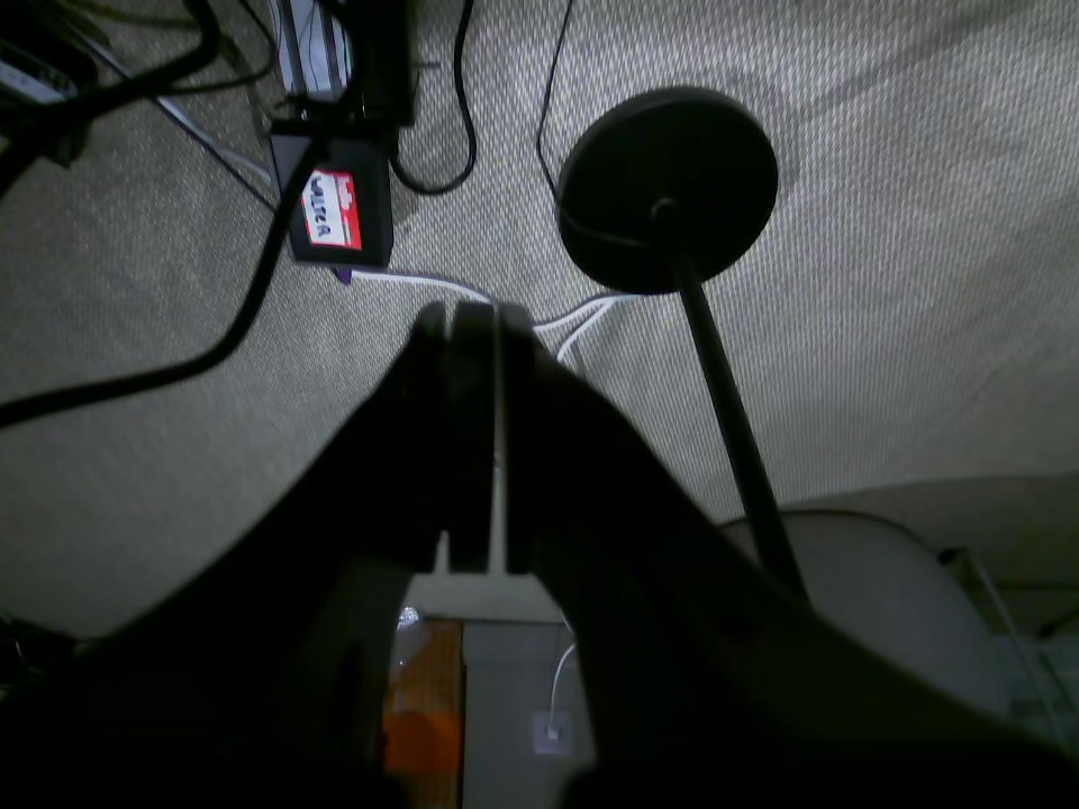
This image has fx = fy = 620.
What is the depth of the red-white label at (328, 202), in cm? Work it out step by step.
True span ~ 6.5 cm
Endpoints: (324, 171), (334, 248)
Span in pixels = sqrt((334 - 324)**2 + (248 - 171)**2) = 78 px
Depth = focal length * true span / span in pixels = 620 * 6.5 / 78 = 51.7 cm
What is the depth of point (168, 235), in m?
0.601
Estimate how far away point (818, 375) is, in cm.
73.8
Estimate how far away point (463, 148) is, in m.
0.542
